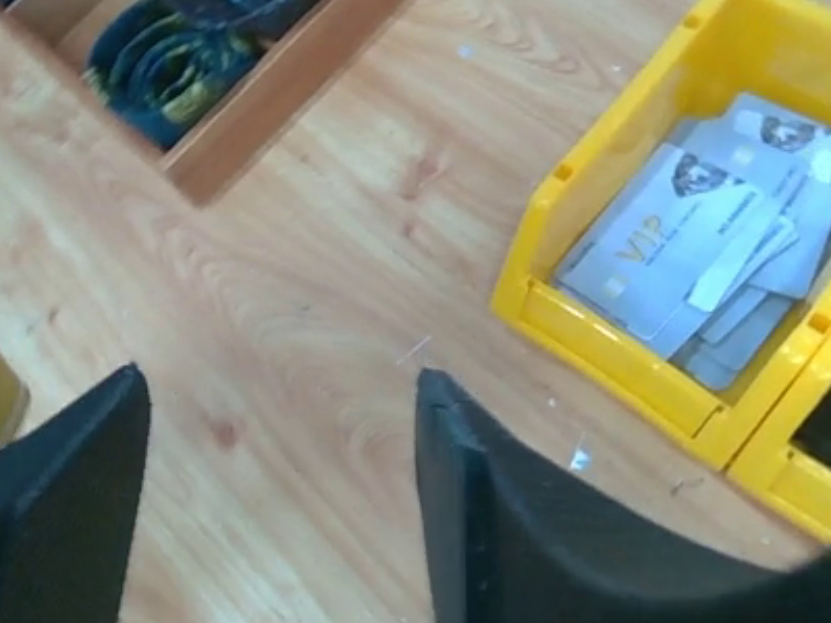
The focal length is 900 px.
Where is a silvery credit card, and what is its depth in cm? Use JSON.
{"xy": [684, 206], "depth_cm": 40.5}
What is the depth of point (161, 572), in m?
0.437
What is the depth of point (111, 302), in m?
0.501
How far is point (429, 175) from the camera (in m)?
0.477
